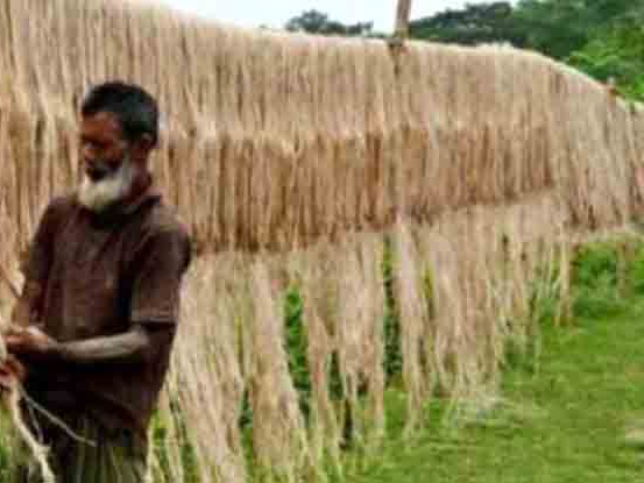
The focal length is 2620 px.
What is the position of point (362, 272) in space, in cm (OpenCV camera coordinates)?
(19, 15, 1219)

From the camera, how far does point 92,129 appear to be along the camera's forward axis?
18.7ft

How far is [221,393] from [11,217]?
2.24m

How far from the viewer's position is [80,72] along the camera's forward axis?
8286 millimetres

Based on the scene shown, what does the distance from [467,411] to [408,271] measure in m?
1.66

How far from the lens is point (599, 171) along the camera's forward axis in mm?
19525

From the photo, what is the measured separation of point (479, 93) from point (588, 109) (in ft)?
14.7

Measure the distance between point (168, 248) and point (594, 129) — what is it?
1343cm

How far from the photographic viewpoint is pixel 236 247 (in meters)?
10.2

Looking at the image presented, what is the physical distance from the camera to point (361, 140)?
11.8 meters

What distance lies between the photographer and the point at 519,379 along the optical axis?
16.8m

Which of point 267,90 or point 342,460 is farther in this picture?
point 342,460

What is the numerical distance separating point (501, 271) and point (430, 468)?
3.36m

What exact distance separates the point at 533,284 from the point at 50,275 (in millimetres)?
12489

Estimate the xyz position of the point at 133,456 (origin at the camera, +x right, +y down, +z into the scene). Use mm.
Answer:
(-432, 493, 6006)

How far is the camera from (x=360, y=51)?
11.8m

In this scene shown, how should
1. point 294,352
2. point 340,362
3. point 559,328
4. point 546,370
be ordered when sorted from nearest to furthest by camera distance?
point 340,362 < point 294,352 < point 546,370 < point 559,328

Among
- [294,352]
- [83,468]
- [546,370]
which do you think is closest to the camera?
[83,468]

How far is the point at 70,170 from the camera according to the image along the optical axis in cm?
819

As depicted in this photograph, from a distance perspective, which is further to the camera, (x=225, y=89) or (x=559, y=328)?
(x=559, y=328)

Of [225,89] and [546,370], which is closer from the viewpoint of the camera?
[225,89]

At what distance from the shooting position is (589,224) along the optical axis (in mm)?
19178

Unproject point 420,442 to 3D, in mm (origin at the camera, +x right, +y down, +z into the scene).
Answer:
(503, 1024, 13332)
